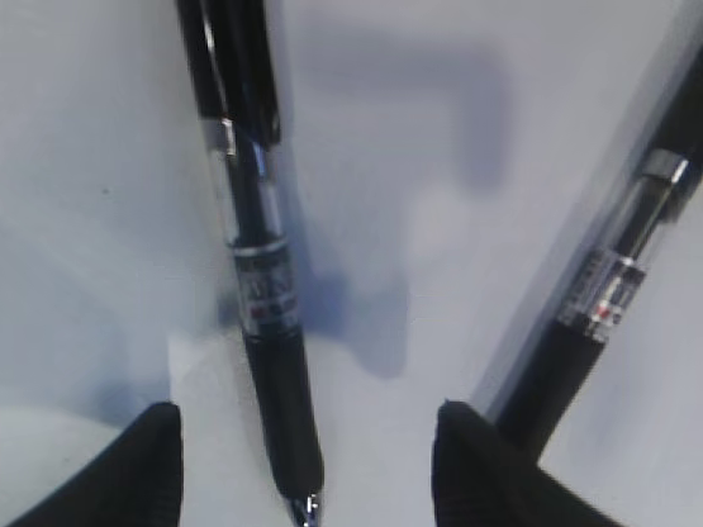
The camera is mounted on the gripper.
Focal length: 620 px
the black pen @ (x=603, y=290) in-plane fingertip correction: Right: 6.5 centimeters / up: 2.2 centimeters
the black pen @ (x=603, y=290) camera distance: 13.8 centimeters
